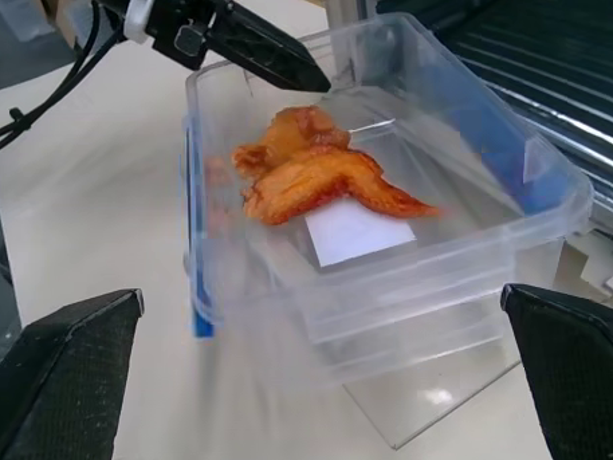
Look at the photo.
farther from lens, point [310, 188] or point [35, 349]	Point [310, 188]
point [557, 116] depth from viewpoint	31.9 cm
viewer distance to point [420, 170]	33.6 cm
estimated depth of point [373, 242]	29.2 cm
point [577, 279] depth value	25.6 cm
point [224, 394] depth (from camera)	26.0 cm
